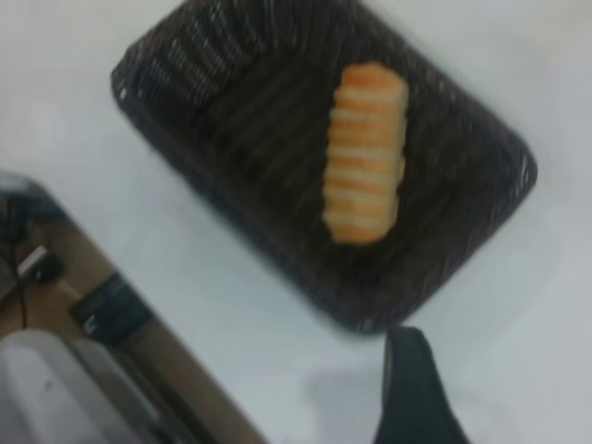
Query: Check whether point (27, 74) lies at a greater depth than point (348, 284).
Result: yes
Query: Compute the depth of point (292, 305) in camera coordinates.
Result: around 19.3 in
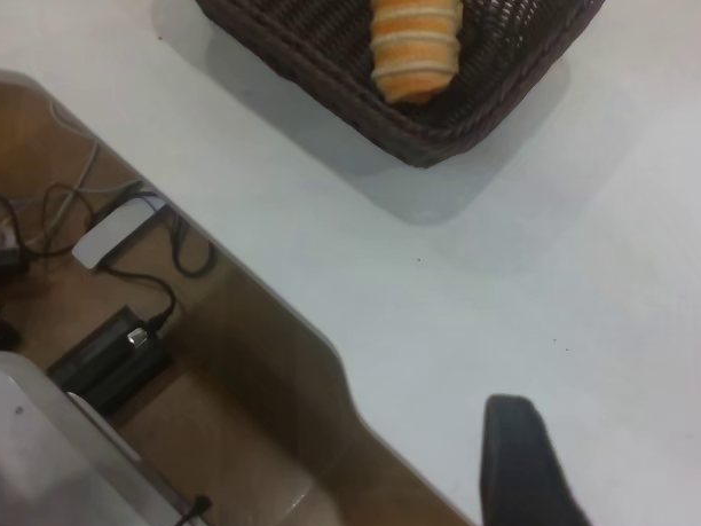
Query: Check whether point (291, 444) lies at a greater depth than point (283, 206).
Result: yes
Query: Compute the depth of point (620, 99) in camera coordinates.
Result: around 21.4 in
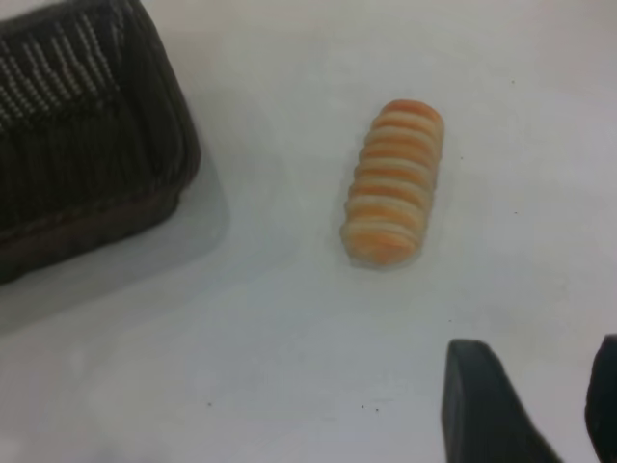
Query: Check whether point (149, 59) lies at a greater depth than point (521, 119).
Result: no
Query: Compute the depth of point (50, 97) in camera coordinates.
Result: around 19.4 in
